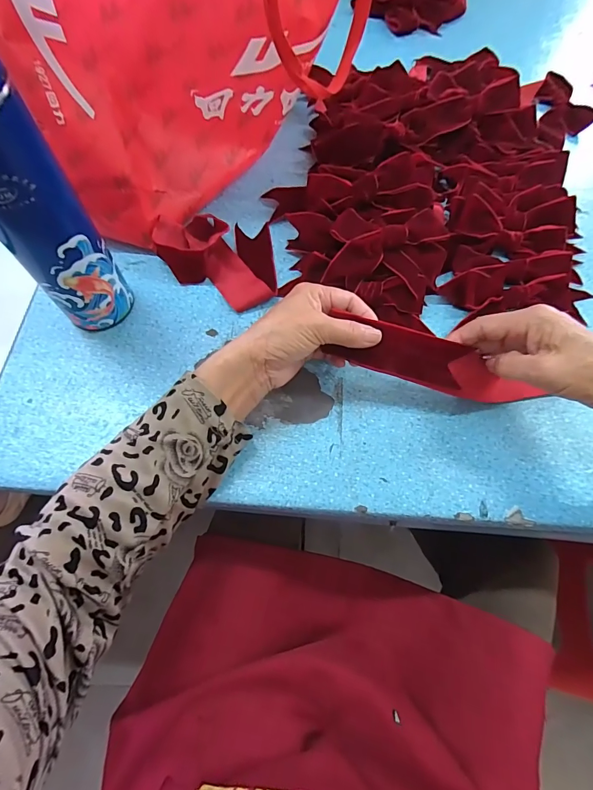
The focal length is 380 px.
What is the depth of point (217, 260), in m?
0.38
